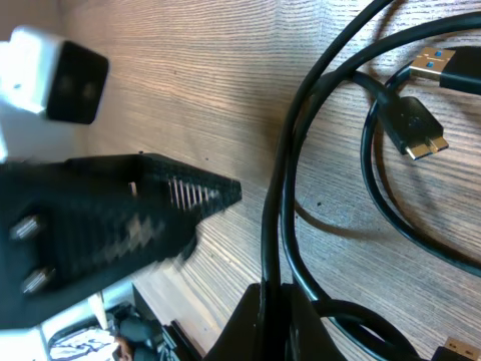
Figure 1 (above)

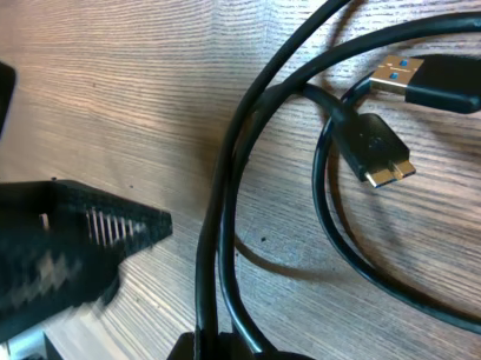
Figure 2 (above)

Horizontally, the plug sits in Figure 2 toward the right.
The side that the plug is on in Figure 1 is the right.
